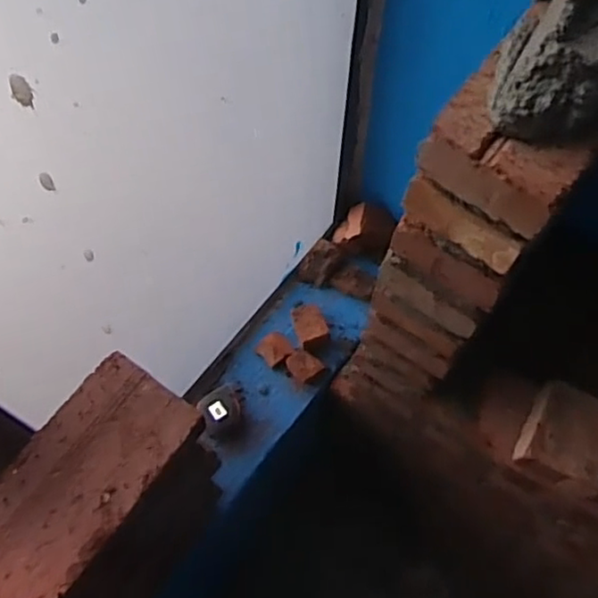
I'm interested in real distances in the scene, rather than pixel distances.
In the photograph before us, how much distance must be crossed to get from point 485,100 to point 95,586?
20.29 inches

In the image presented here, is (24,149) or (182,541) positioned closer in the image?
(24,149)

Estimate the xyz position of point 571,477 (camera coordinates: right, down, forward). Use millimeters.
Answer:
(286, 188, 670)

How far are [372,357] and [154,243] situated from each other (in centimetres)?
31.8

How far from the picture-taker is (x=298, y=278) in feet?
3.554

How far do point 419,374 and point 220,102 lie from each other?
38.7cm

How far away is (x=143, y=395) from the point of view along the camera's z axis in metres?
0.564

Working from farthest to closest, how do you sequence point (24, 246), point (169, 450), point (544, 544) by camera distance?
point (544, 544)
point (169, 450)
point (24, 246)

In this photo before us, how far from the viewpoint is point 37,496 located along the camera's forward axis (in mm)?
524

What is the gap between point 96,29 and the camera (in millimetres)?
418

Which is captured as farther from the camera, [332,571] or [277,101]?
[332,571]

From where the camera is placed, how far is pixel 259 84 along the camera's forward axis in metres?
0.627

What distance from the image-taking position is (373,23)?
75.8 centimetres

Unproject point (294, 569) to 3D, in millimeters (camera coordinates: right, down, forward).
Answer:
(-11, 590, 1393)

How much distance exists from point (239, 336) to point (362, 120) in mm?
380

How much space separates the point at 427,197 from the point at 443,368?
268mm

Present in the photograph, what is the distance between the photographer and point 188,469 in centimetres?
59.7

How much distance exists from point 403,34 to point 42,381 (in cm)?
56.1

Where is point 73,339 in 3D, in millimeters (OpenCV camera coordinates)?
(-217, 39, 615)

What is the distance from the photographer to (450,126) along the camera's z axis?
43.5 cm

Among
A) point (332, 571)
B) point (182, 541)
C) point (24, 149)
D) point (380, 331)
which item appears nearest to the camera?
point (24, 149)

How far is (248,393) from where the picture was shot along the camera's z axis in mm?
996

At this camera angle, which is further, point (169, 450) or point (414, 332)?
point (414, 332)
